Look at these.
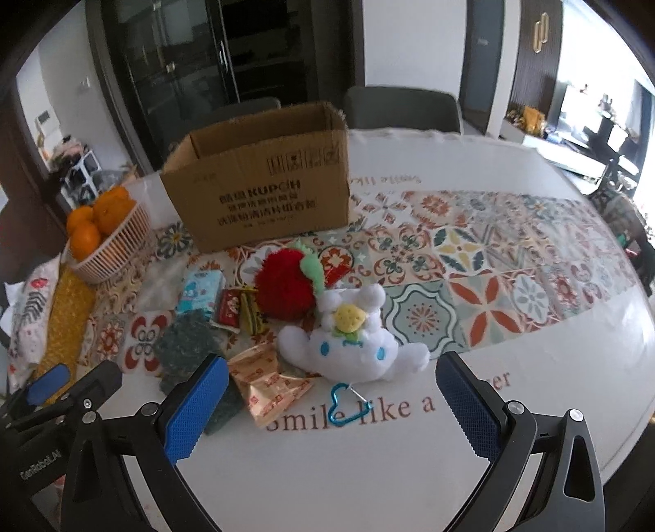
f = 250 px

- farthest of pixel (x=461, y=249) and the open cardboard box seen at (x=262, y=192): pixel (x=461, y=249)
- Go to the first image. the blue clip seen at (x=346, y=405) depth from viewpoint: 23 cm
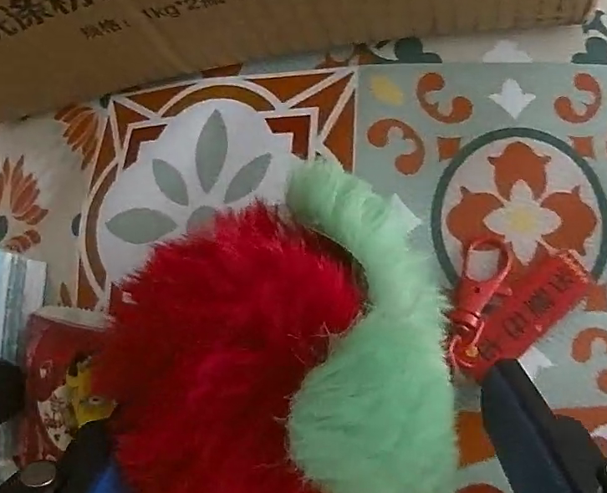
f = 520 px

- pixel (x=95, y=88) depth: 16 cm
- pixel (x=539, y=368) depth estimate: 12 cm
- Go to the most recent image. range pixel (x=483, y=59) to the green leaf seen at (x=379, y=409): 12 cm
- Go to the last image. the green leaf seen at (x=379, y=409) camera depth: 7 cm
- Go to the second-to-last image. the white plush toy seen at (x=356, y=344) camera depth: 21 cm
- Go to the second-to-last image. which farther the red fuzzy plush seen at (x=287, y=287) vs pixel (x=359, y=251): pixel (x=359, y=251)
